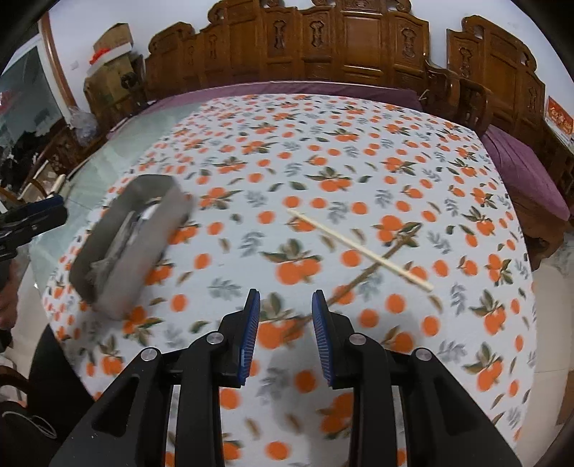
What's the depth to the point at (117, 225)?
~28.6 centimetres.

Which is more close to camera, the point at (230, 107) or the point at (260, 329)?
The point at (260, 329).

The point at (111, 278) farther than the point at (329, 342) by?
~11.0 centimetres.

Say the depth of the point at (305, 297).
~21.1 centimetres.

How far does the camera sit from the point at (317, 257)?
~23.5 centimetres.

